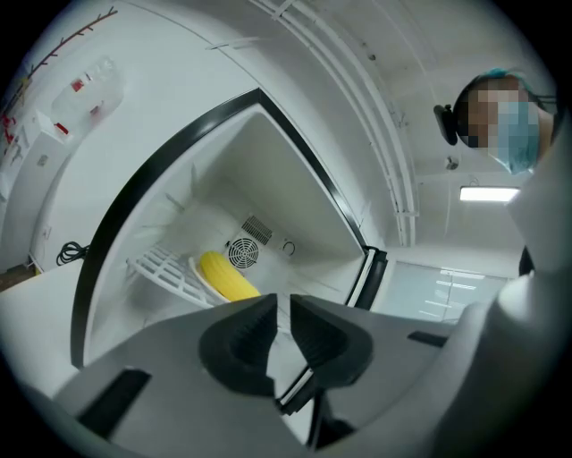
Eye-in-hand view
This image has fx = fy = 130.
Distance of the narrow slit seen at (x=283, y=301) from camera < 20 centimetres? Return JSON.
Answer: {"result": false}
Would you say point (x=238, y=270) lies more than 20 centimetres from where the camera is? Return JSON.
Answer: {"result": true}
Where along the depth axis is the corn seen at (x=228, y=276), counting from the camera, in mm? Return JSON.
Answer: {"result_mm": 209}
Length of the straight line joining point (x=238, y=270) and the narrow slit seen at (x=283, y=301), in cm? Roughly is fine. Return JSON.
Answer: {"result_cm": 17}
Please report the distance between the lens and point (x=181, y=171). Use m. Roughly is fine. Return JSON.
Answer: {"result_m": 0.11}
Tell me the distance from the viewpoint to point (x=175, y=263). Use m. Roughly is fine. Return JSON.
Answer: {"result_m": 0.20}
